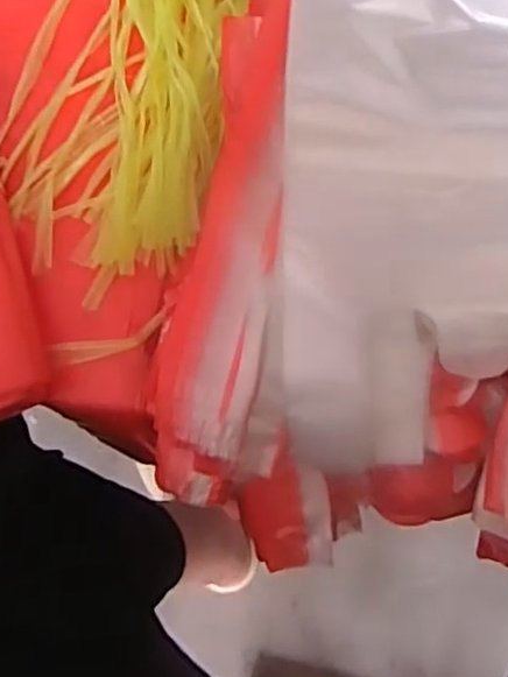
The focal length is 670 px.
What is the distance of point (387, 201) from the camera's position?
47.5cm

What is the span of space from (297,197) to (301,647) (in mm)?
688

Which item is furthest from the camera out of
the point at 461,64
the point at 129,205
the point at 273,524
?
the point at 129,205

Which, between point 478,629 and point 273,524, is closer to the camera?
point 273,524

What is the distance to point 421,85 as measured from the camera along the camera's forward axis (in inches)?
18.93

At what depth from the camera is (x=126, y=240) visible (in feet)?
1.949

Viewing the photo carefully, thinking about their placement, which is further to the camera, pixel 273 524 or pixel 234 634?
pixel 234 634

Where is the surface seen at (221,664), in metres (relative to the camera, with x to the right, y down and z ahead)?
(-0.032, 0.391, 0.942)

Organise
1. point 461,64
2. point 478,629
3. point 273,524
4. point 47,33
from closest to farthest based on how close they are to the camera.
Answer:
1. point 461,64
2. point 273,524
3. point 47,33
4. point 478,629

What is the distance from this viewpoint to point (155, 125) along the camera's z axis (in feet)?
1.990

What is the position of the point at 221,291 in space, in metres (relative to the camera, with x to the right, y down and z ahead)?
(-0.022, -0.037, 0.502)

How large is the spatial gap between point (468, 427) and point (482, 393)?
26 mm

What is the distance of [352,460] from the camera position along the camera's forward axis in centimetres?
49.8

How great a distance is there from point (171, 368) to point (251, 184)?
0.488ft

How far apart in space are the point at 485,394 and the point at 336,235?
0.499 ft

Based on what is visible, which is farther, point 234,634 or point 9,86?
point 234,634

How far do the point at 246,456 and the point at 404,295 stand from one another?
16.4 centimetres

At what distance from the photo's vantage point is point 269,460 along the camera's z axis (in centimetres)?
51.9

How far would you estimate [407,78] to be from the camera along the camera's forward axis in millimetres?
483

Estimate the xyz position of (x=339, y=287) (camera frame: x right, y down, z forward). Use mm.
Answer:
(62, -38, 475)

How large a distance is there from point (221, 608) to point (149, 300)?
0.504 m

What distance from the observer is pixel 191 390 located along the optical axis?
19.52 inches
